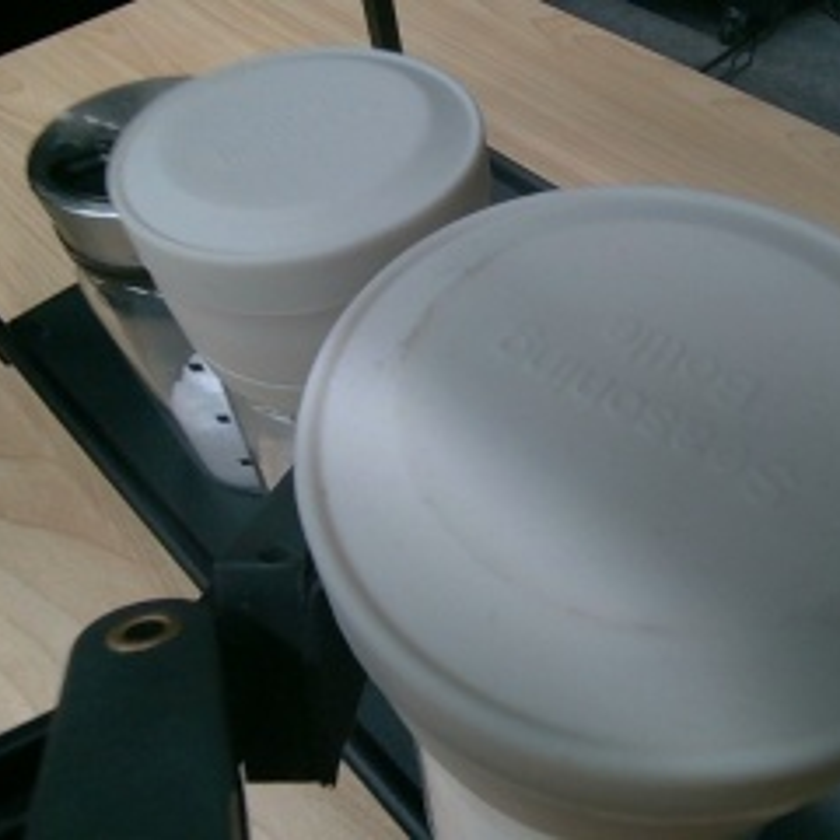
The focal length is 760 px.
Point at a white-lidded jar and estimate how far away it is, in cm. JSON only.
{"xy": [306, 159], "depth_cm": 11.3}
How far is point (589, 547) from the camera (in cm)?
6.4
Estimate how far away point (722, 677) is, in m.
0.058
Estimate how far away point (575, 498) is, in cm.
6.7
